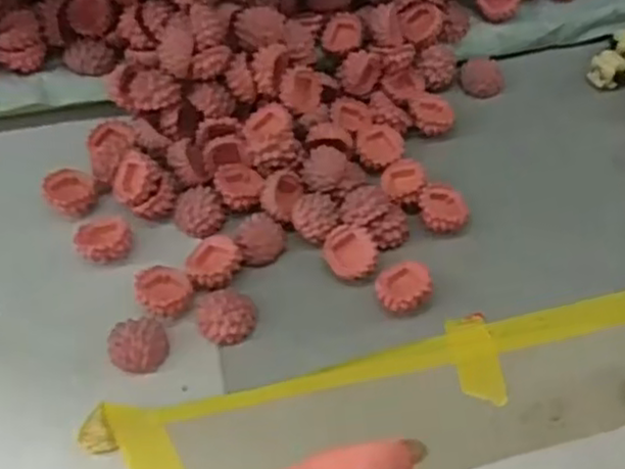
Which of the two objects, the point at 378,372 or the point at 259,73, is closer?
the point at 378,372

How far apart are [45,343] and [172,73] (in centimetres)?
11.3

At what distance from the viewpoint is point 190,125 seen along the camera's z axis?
302 mm

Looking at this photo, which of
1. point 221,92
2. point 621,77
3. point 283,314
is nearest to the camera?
point 283,314

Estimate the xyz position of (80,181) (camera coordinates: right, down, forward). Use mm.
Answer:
(-92, -21, 295)

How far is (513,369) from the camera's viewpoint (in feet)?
0.814

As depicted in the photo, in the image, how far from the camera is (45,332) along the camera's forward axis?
26.2 cm

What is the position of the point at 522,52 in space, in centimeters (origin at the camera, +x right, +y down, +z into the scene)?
(9.9, -8.6, 33.9)

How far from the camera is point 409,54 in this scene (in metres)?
0.316

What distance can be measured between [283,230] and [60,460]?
4.35 inches

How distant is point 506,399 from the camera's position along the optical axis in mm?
243

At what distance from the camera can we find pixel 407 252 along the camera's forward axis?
0.280 metres

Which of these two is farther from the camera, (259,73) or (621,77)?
(621,77)

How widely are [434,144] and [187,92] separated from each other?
107 mm

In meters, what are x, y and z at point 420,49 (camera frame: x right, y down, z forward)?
(0.048, -0.083, 0.323)

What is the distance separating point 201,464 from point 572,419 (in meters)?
0.124

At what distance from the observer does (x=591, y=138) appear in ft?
1.028

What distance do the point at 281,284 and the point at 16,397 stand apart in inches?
3.85

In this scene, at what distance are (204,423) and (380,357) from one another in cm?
6.4

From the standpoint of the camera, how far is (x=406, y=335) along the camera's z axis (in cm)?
26.1

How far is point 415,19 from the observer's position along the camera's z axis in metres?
0.327

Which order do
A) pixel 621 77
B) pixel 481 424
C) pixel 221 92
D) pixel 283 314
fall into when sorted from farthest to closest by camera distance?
pixel 621 77, pixel 221 92, pixel 283 314, pixel 481 424

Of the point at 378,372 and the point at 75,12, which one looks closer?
the point at 378,372
